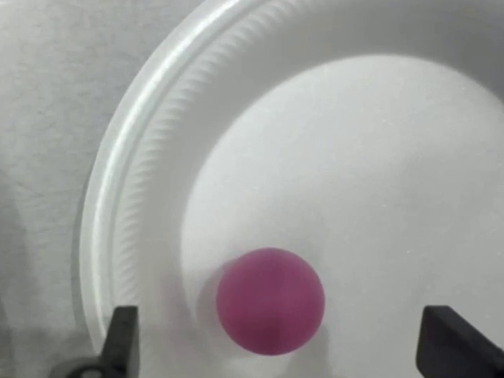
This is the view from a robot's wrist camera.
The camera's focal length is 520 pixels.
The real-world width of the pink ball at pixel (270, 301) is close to 4.1 centimetres.
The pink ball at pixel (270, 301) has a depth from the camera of 19.0 centimetres.
